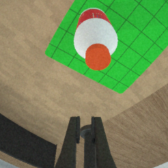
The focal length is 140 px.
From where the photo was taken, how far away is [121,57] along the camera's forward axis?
356mm

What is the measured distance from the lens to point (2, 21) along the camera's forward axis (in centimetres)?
29.8

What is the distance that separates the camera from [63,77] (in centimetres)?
40.2

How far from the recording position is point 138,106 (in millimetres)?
1750

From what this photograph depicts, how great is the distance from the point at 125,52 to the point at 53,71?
7.81 inches

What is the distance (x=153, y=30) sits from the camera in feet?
1.00

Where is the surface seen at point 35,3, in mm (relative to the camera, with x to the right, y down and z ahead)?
(-111, -176, 275)

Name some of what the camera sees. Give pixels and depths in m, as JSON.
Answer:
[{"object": "bottle", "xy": [95, 35], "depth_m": 0.175}]

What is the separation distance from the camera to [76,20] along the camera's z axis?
0.30 metres

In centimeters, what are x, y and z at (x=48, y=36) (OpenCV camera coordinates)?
(-8.5, -11.2, 32.6)

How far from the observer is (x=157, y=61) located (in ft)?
1.18

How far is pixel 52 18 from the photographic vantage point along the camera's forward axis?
0.979 ft
